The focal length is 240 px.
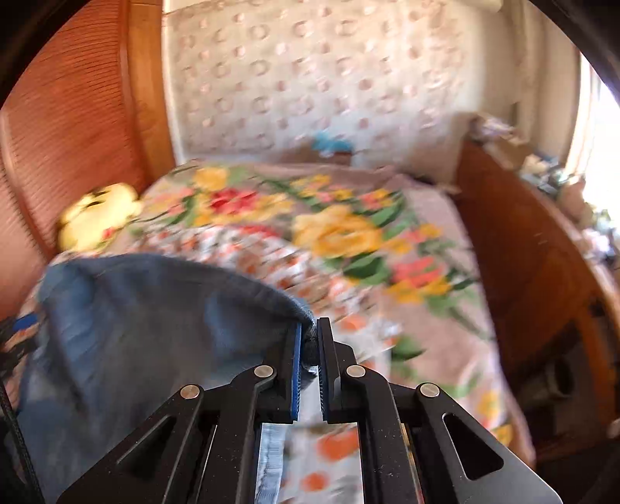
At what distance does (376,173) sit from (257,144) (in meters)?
1.10

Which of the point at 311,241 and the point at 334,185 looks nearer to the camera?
the point at 311,241

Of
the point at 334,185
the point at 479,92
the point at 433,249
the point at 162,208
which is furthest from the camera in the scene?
the point at 479,92

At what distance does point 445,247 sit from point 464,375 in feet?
1.32

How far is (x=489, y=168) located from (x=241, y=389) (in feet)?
5.36

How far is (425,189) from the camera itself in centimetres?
91.2

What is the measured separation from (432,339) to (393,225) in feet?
1.30

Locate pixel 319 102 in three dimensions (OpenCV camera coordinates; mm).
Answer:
(70, -1113, 1396)

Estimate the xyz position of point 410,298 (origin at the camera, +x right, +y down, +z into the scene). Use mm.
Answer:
(225, 82, 498)

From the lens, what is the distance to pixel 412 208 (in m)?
0.79

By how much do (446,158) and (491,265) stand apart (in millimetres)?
914

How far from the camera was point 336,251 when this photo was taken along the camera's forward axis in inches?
24.26

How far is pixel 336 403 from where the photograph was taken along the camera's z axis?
66 millimetres

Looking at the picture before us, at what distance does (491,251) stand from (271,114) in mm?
1708

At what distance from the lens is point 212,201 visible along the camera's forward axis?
811mm

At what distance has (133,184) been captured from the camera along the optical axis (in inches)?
35.06

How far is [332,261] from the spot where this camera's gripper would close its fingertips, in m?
0.46

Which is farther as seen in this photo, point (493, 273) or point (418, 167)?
point (418, 167)

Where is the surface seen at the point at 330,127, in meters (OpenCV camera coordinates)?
(0.147, -0.967, 1.516)

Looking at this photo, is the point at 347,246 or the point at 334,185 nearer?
the point at 347,246

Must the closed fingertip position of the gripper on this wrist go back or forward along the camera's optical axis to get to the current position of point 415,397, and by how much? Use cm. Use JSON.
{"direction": "back", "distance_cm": 6.6}

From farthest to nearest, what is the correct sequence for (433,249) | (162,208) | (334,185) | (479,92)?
1. (479,92)
2. (334,185)
3. (162,208)
4. (433,249)

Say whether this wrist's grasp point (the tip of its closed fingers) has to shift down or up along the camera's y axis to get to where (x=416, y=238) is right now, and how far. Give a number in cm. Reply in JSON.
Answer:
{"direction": "up", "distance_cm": 10.8}

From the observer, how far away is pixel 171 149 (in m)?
1.64

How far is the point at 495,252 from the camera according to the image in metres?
1.03

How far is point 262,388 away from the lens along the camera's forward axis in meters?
0.07

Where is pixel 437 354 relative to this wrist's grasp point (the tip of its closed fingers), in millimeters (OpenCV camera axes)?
(244, 141, 256)
